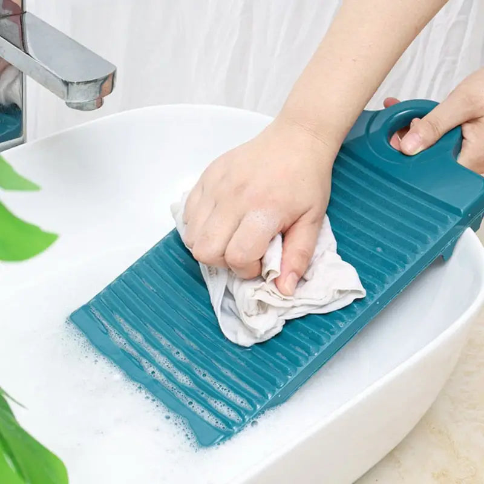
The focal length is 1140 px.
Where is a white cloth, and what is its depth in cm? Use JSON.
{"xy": [262, 292], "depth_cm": 100.6}
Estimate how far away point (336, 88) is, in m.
1.042
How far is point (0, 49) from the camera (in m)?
0.923
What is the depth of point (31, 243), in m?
0.583
